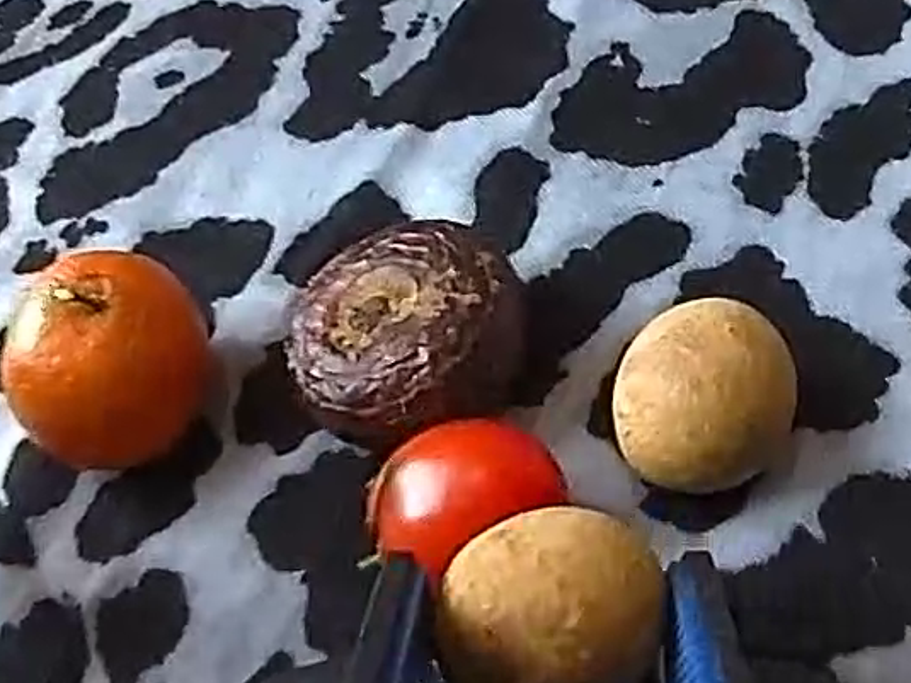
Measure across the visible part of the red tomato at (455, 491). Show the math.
Physical span ≈ 2.7 cm
Endpoints: (375, 541), (539, 440)
Span in the image = sqrt((539 - 375)^2 + (541 - 440)^2) = 193 px
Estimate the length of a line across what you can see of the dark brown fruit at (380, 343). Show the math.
Physical span ≈ 4.0 cm
Endpoints: (291, 378), (523, 288)
Span in the image = sqrt((523 - 291)^2 + (378 - 288)^2) = 249 px
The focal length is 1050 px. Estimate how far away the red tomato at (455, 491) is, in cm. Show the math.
Distance = focal length * physical span / span in the image = 1050 * 2.7 / 193 = 14.7 cm
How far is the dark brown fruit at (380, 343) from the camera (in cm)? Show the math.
Distance = focal length * physical span / span in the image = 1050 * 4.0 / 249 = 16.9 cm
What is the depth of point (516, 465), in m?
0.141
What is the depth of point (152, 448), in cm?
17.3
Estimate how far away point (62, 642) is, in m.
0.158
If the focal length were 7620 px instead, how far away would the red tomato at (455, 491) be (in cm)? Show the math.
Distance = focal length * physical span / span in the image = 7620 * 2.7 / 193 = 106.6 cm
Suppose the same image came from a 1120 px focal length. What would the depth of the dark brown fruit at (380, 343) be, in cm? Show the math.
Distance = focal length * physical span / span in the image = 1120 * 4.0 / 249 = 18.0 cm
